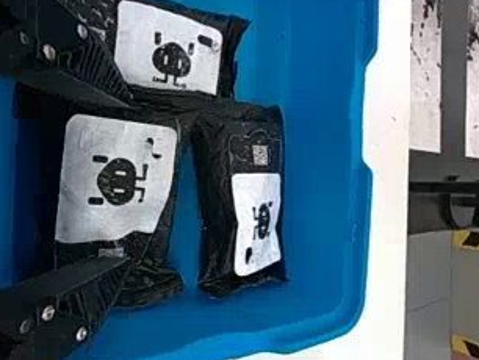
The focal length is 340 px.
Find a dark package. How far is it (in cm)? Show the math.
Position in the image: (237, 135)
Endpoints: (237, 103), (243, 284)
Size in pixels = sqrt((243 - 237)^2 + (284 - 103)^2) = 181 px
Physical size: about 12.4 cm
Distance = focal length * physical size / size in pixels = 340 * 12.4 / 181 = 23.3 cm
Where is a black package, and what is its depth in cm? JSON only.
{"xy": [110, 151], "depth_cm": 16.1}
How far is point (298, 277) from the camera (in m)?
0.27
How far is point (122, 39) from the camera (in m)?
0.19
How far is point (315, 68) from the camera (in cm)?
27.2
